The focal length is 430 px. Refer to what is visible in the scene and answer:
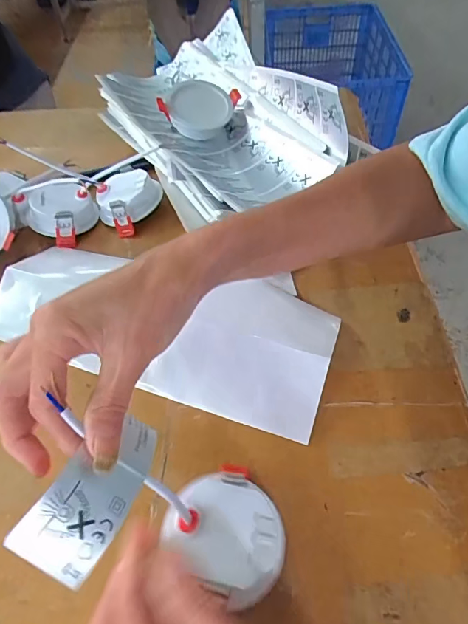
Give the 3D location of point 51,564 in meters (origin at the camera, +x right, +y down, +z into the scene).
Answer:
(-0.081, 0.112, 0.195)

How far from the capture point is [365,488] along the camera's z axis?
289 millimetres

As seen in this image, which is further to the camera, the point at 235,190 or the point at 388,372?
the point at 235,190

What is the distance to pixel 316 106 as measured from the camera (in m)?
0.41

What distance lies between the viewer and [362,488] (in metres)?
0.29

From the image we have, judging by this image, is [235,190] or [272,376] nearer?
[272,376]

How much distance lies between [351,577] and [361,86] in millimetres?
1608

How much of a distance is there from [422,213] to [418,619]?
0.829 ft

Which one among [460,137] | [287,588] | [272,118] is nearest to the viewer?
[287,588]

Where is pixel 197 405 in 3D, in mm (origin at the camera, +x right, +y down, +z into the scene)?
(-27, 70, 327)

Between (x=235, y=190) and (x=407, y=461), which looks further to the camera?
(x=235, y=190)

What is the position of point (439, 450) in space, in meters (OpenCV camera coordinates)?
(0.141, 0.094, 0.300)

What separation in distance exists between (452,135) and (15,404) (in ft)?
1.05

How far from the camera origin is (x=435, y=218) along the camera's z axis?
32.1 centimetres

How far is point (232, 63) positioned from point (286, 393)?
0.42 metres

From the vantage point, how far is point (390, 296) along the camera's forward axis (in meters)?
0.38

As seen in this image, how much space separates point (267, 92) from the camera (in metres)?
0.46

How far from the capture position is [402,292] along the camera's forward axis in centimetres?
38.5

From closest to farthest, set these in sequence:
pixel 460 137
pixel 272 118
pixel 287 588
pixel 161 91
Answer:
pixel 287 588 → pixel 460 137 → pixel 272 118 → pixel 161 91

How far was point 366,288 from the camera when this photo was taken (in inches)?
15.40

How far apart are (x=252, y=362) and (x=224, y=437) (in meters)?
0.06

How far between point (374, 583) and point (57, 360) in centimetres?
22.1

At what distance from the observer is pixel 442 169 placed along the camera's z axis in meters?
0.30
